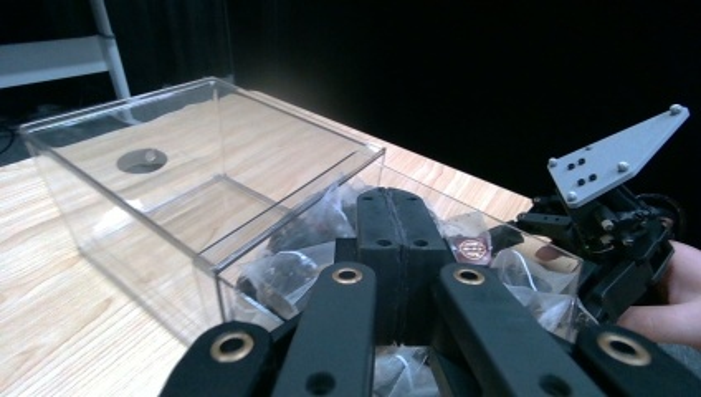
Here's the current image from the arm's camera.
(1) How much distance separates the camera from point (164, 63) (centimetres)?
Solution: 193.8 centimetres
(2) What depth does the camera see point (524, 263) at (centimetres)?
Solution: 21.4 centimetres
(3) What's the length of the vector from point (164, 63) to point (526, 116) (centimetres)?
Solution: 191.0 centimetres
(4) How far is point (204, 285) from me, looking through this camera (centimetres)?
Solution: 17.2 centimetres
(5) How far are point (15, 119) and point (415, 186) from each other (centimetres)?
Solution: 205.9 centimetres
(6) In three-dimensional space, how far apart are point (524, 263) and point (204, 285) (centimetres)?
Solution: 18.0 centimetres
